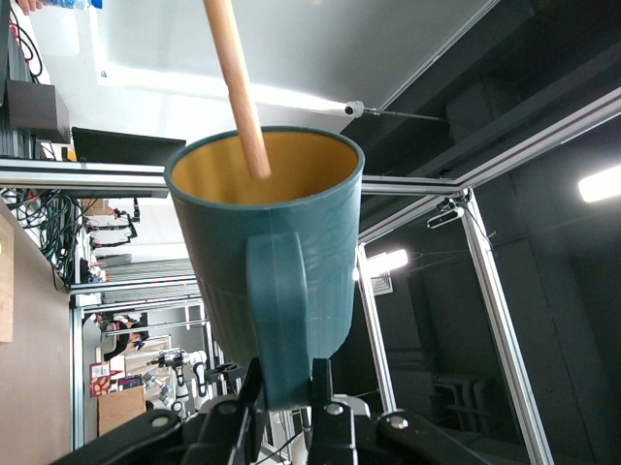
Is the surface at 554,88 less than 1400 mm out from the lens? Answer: no
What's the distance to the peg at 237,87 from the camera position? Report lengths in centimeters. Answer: 13.9 cm
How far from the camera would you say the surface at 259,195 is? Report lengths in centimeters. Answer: 19.2 cm
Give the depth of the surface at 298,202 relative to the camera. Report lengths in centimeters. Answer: 12.4 cm
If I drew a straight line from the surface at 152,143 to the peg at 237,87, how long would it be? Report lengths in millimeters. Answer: 1148 mm
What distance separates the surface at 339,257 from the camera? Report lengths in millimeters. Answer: 146 mm
